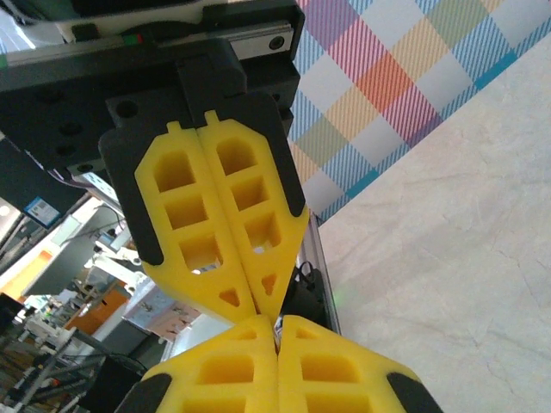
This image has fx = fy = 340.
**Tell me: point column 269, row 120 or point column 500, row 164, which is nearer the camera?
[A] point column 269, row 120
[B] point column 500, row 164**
[A] point column 269, row 120

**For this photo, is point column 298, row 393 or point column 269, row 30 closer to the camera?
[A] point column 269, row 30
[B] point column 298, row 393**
[B] point column 298, row 393

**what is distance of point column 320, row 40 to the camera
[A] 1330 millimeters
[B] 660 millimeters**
[B] 660 millimeters

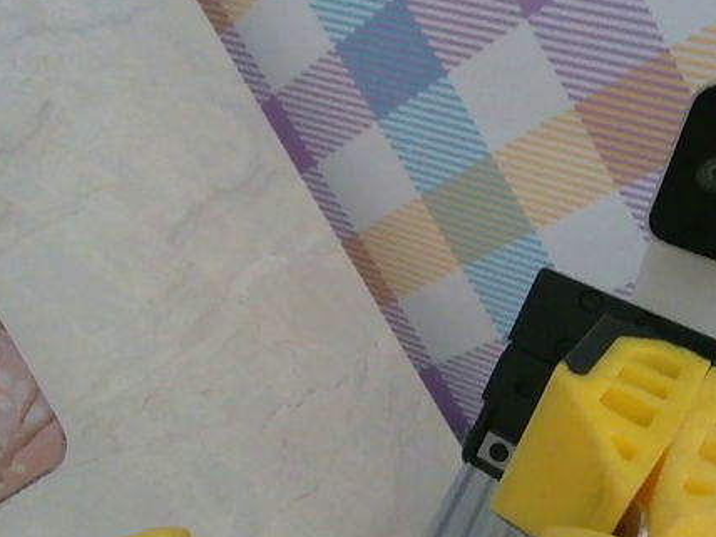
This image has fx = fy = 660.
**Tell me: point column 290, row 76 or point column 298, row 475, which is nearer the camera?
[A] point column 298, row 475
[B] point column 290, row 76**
[A] point column 298, row 475

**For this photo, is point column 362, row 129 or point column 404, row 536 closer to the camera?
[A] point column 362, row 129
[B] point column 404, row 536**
[B] point column 404, row 536

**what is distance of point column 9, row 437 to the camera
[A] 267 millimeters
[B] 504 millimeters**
[A] 267 millimeters

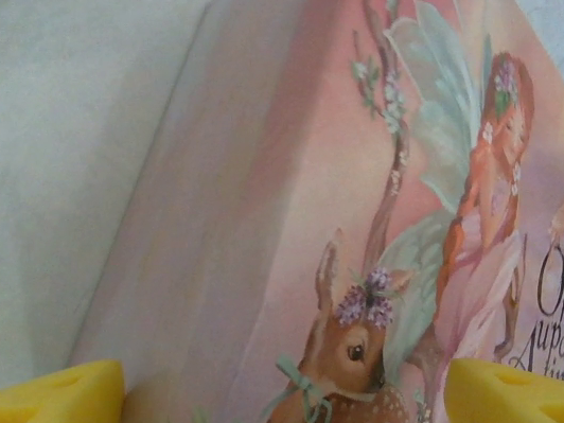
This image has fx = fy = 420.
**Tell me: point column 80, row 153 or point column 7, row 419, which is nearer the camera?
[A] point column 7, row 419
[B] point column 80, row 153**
[A] point column 7, row 419

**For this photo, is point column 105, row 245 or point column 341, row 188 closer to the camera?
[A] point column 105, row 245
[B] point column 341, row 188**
[B] point column 341, row 188

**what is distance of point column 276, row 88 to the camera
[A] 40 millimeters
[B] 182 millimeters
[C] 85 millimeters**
[C] 85 millimeters

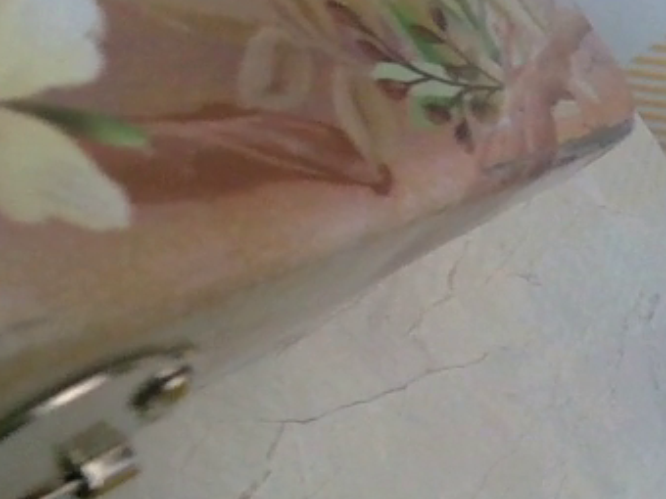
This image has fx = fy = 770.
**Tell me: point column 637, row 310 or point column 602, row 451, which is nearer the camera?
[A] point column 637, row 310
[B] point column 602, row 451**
[B] point column 602, row 451

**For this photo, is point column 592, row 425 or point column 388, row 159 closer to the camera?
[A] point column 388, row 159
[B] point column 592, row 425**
[A] point column 388, row 159

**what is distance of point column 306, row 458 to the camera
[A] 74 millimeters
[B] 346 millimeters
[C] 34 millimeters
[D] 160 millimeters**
[D] 160 millimeters

